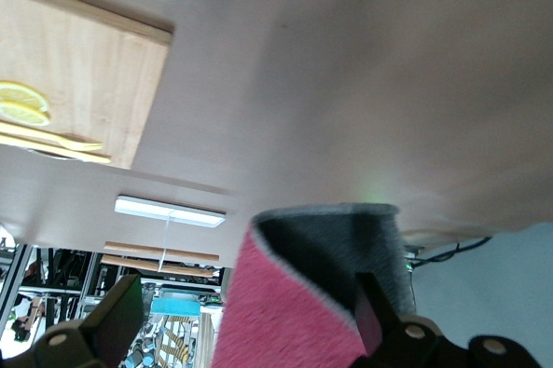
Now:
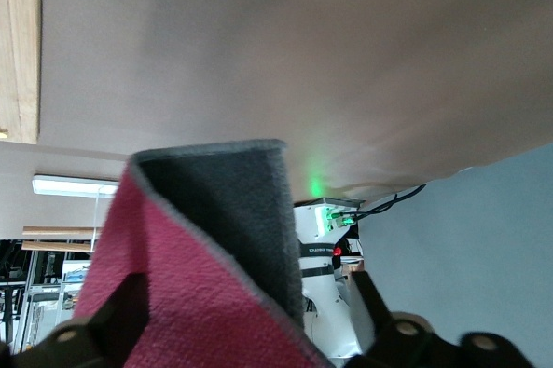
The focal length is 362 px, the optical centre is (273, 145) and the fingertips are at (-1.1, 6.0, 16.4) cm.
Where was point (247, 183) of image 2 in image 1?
[360, 241]
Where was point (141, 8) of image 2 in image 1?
[246, 64]
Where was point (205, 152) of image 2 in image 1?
[318, 212]
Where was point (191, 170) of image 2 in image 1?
[305, 227]
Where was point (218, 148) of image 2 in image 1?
[331, 209]
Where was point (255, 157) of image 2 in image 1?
[368, 220]
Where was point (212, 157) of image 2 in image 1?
[324, 217]
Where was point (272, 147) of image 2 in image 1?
[385, 213]
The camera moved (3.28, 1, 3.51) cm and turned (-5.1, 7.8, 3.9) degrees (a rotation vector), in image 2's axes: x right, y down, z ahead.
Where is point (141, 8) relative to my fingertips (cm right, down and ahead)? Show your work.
Same point in image 1: (246, 64)
Lens distortion: small
Corrected for the turn = (246, 64) rotated by (5.1, -7.8, -3.9) degrees = (187, 31)
Parallax in x = 187 - 141 = 46 px
Pixels from centre = 187 - 273 = -86 px
Depth = (focal length * move right - pixels from centre * move ahead) / parallax = (362 * 3.28 - (-86) * 3.51) / 46 = (1187.36 - (-301.86)) / 46 = 1489.22 / 46 = 32.4 cm
Right of the camera ~ -12.0 cm
Down from the camera ~ -12.4 cm
From the fingertips = (right, down, depth) - fingertips = (-12.0, -12.4, 32.4) - (-1.1, 6.0, 16.4) = (-10.9, -18.4, 16.0) cm
Between the fingers? no
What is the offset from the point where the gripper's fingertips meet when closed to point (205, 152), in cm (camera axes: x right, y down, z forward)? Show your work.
Same point in image 1: (318, 212)
Lens distortion: small
Corrected for the turn = (318, 212) rotated by (5.1, -7.8, -3.9) degrees = (272, 177)
Parallax in x = 272 - 205 = 67 px
Pixels from centre = 272 - 273 = -1 px
Depth = (focal length * move right - pixels from centre * move ahead) / parallax = (362 * 3.28 - (-1) * 3.51) / 67 = (1187.36 - (-3.51)) / 67 = 1190.87 / 67 = 17.8 cm
Right of the camera = (x - centre x) * depth / focal length = (205 - 273) * 17.8 / 362 = -3.3 cm
Down from the camera = (y - centre y) * depth / focal length = (152 - 145) * 17.8 / 362 = 0.3 cm
From the fingertips = (right, down, depth) - fingertips = (-3.3, 0.3, 17.8) - (-1.1, 6.0, 16.4) = (-2.2, -5.7, 1.4) cm
Between the fingers? no
